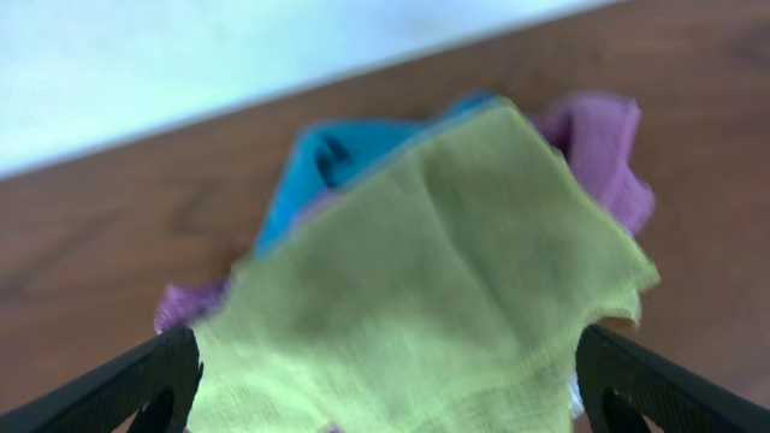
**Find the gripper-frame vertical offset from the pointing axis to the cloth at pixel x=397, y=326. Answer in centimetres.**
Shift 4.4 cm down.

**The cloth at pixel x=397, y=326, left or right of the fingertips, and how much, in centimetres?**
For the cloth at pixel x=397, y=326: 0.7 cm right.

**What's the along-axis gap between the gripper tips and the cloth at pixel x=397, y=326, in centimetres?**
About 6.3 cm, forward only.

